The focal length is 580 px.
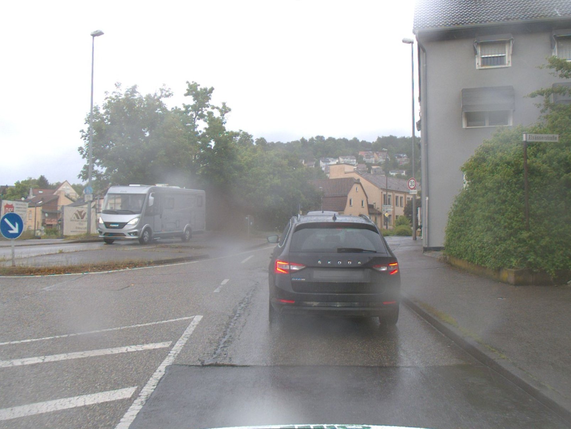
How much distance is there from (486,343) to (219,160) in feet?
118

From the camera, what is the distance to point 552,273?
11.1 metres

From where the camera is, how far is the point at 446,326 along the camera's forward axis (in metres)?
7.45

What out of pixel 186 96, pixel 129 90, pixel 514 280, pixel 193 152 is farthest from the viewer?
pixel 186 96

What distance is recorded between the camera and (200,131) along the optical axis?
135 ft

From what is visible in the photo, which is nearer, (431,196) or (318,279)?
(318,279)

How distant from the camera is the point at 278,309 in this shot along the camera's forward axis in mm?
6906

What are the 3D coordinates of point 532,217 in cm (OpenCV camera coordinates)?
(484, 5, 1120)

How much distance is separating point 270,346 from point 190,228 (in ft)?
77.5

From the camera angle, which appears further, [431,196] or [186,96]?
[186,96]

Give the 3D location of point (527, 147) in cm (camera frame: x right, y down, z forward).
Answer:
(504, -132, 1190)

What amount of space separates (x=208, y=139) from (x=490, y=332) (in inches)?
1414

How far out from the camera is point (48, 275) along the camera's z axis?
13.3m

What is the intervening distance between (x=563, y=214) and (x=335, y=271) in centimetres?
709

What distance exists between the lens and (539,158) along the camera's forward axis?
478 inches

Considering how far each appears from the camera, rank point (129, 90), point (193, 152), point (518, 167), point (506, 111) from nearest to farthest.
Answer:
point (518, 167), point (506, 111), point (129, 90), point (193, 152)

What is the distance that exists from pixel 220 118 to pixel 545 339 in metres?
35.6

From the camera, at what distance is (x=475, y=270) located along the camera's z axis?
13.4 meters

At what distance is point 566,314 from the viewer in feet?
26.1

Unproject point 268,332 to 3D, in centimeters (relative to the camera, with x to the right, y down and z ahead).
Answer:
(-21, 139, 718)

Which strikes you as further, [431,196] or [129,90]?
[129,90]

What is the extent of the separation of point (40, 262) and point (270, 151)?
177ft

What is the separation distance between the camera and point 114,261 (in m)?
14.6
